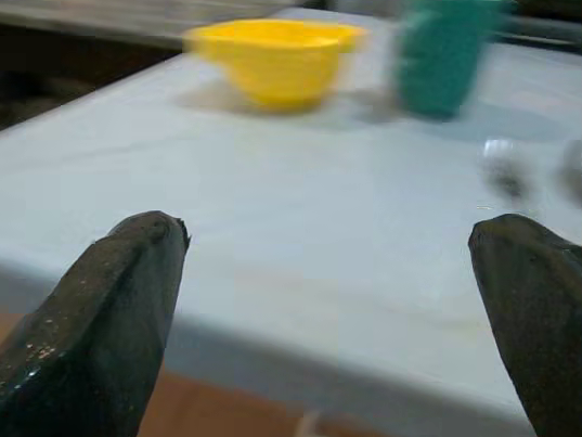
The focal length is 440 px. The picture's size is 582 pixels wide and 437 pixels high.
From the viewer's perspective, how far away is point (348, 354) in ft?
0.488

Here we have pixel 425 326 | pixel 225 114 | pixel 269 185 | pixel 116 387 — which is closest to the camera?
pixel 116 387

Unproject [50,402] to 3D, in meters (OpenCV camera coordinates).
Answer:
(-0.030, 0.023, 0.055)

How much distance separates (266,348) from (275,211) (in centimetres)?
8.3

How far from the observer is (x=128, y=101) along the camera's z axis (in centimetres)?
35.1

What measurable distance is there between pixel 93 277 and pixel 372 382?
0.105 meters

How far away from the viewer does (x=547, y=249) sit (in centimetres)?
7.5

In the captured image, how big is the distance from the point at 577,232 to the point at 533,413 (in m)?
0.173

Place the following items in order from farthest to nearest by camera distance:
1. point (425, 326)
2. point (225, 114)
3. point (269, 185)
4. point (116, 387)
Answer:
point (225, 114) → point (269, 185) → point (425, 326) → point (116, 387)

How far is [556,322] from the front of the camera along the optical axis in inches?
2.70

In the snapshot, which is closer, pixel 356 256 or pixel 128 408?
pixel 128 408

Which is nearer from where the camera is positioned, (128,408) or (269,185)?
(128,408)

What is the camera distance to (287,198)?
0.232 metres

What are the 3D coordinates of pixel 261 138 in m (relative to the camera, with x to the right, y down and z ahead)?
(-0.020, -0.055, 0.299)

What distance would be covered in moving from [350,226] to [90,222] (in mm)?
122

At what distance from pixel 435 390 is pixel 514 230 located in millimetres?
74

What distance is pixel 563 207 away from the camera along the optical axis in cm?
23.2

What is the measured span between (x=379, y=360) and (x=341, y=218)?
0.281 ft

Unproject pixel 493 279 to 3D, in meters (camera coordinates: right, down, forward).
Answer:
(0.043, 0.013, 0.091)

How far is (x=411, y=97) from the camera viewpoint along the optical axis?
0.354 metres

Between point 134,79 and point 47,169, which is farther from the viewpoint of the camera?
point 134,79

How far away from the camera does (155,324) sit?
82 millimetres

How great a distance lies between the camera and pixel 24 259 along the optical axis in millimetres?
182
